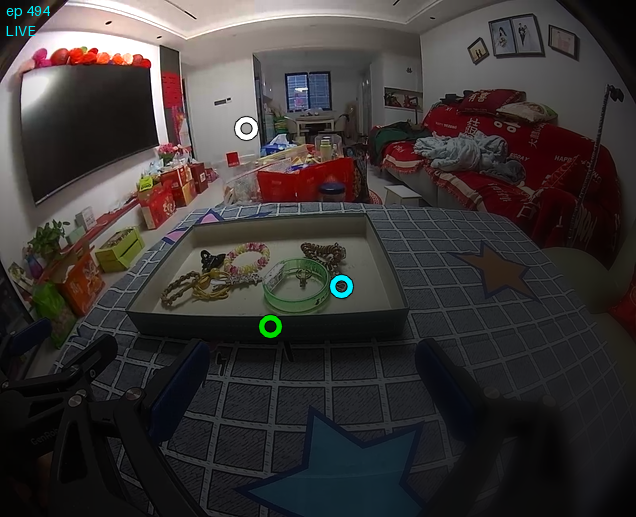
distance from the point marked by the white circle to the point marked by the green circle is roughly 489.9 cm
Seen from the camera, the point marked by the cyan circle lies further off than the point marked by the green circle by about 6.2 cm.
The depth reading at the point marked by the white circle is 401.6 cm.
